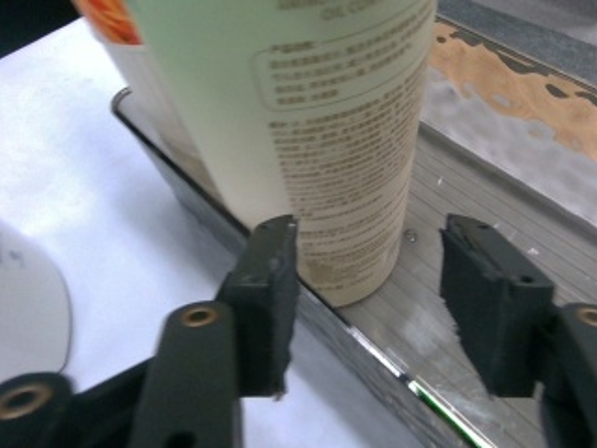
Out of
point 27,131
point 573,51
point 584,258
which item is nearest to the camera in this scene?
point 584,258

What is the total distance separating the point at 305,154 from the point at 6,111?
0.323 metres

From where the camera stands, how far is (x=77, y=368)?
0.213 m

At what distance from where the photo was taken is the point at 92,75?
339 millimetres

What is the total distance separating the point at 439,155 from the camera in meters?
0.248

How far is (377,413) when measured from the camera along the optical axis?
180 mm

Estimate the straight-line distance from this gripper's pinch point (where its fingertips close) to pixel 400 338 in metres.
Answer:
0.102

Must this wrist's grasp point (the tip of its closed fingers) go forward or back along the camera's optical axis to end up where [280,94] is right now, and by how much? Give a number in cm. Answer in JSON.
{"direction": "back", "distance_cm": 2.1}

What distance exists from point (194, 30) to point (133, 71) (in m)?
0.089

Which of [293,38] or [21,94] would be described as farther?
[21,94]

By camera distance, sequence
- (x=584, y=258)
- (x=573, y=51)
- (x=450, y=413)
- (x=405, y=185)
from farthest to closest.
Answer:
(x=573, y=51) → (x=584, y=258) → (x=405, y=185) → (x=450, y=413)

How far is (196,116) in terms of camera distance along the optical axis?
10.8 cm

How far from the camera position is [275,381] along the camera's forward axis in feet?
0.254

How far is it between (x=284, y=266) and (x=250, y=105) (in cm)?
3.8

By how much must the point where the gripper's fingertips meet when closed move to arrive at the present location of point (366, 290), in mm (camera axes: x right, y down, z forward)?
(14, 26, 85)

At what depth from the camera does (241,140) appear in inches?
4.17

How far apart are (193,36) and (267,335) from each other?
6.0 centimetres

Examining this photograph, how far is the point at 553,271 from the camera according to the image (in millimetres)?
200

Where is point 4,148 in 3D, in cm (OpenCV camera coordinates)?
(-20.9, -5.4, 30.8)

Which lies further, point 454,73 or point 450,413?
point 454,73

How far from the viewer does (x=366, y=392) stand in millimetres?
186

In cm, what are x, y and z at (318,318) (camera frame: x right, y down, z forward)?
(0.8, 3.6, 15.4)

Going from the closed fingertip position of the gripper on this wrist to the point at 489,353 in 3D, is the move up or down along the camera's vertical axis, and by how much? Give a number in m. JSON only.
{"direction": "down", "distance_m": 0.019}

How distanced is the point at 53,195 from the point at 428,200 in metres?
0.239

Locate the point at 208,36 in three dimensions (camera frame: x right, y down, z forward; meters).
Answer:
(-0.018, -0.037, 0.081)

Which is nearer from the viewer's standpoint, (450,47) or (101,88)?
(450,47)

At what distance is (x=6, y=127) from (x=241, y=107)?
0.304 m
